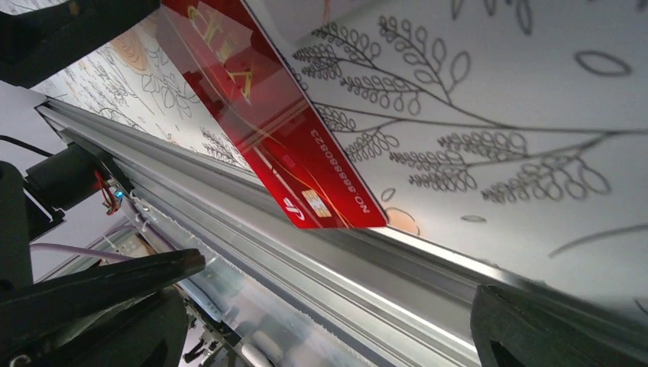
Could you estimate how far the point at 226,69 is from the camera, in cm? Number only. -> 9.4
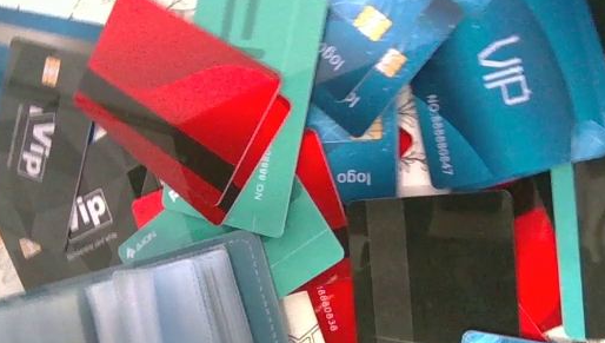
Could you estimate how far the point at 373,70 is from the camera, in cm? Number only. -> 17.2
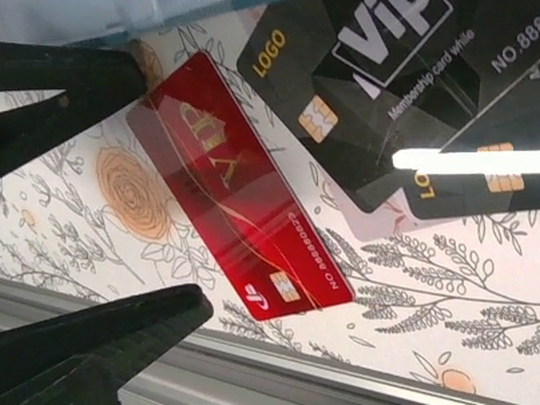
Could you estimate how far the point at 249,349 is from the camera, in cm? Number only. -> 22.9
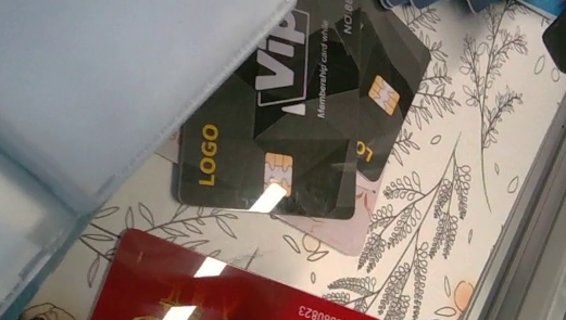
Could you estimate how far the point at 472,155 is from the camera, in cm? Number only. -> 17.7
